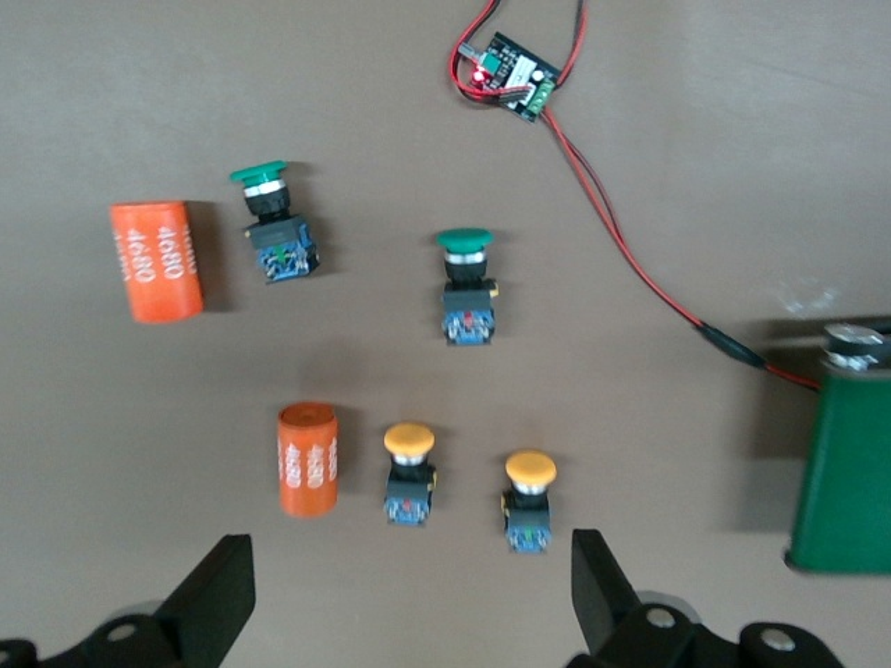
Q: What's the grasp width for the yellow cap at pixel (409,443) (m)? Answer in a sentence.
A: It measures about 0.040 metres.
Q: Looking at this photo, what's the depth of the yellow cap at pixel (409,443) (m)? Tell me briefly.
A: Approximately 0.414 metres.
